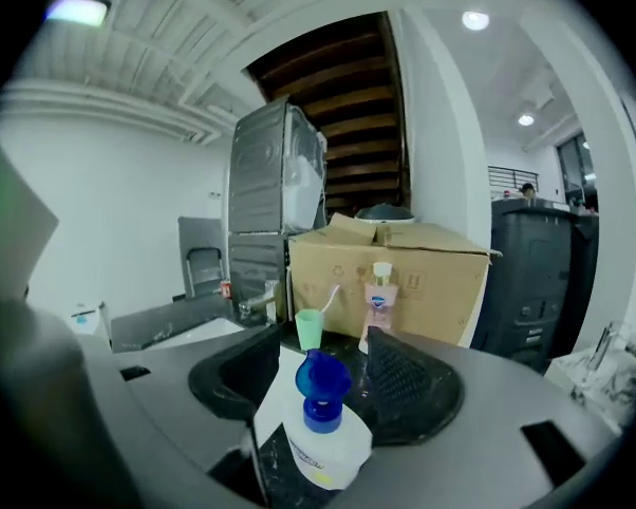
Depth check: is pixel [311, 253] in front of the pink bottle near [379, 299] from the camera's point of view?
No.
Hey, which is nearer the camera, the cardboard box near [400, 274] or pixel [228, 285]?
Looks like the cardboard box near [400, 274].
What depth would a depth sensor at the camera report for pixel [454, 242]? No need to be exact.
320 millimeters from the camera.
Pixel [183, 150] vs pixel [276, 274]: how much deeper into the scene is the first? No need to be exact.
Pixel [183, 150] sits 715 millimeters further back.
